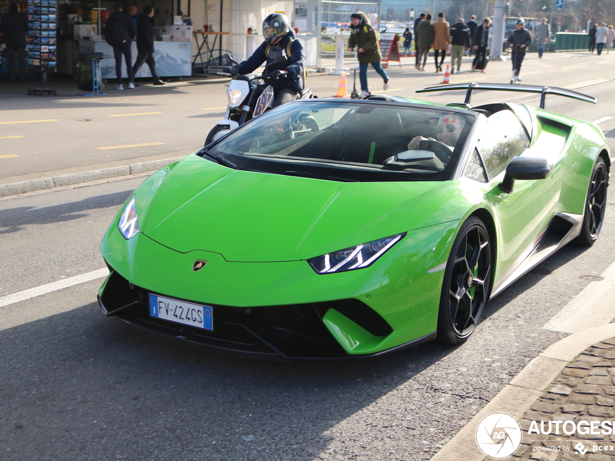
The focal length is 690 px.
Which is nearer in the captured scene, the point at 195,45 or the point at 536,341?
the point at 536,341

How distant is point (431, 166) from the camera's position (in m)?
3.92

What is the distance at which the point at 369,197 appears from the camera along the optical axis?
141 inches

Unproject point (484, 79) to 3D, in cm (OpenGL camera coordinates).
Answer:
(624, 536, -2427)

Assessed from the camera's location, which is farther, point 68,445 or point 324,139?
point 324,139

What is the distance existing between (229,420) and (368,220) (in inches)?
45.6

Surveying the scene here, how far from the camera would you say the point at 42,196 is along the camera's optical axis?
7.50 meters

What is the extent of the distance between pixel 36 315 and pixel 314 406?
1954 millimetres

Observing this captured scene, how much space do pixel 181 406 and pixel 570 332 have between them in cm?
231

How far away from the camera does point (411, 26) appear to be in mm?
53204

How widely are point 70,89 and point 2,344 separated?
48.8 feet

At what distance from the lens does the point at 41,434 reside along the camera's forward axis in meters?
2.83

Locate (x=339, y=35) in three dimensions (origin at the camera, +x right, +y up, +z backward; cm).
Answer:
(108, 660, -2316)

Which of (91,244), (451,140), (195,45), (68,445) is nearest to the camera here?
(68,445)

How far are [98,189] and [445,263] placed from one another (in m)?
5.46

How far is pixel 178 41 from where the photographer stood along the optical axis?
19.7m

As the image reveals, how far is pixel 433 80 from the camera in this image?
23.0 m

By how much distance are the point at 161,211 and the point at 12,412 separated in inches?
49.5

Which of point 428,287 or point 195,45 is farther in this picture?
point 195,45

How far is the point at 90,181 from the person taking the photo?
828 cm

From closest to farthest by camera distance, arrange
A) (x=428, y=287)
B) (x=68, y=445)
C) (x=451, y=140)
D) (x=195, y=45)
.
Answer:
(x=68, y=445) < (x=428, y=287) < (x=451, y=140) < (x=195, y=45)

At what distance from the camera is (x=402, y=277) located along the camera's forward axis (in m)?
3.22

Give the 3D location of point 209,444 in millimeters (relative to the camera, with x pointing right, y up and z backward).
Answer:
(-397, -872, -2785)
